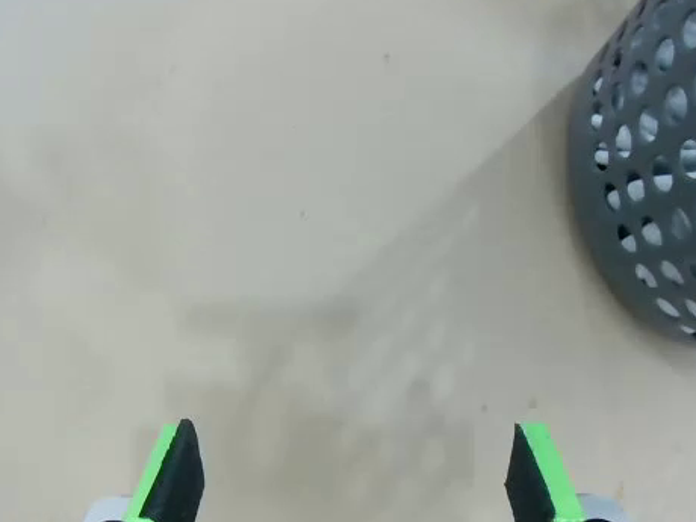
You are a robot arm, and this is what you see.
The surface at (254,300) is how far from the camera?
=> 24.3 centimeters
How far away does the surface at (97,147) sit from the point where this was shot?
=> 24.1 centimeters
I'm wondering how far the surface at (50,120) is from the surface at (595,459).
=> 33.0 centimeters
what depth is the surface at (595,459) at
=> 25.8 centimeters
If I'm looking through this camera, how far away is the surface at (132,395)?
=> 22.7 centimeters
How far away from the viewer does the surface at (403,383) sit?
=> 24.7 centimeters
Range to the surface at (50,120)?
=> 24.0 centimeters
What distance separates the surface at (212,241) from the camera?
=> 24.4 centimeters
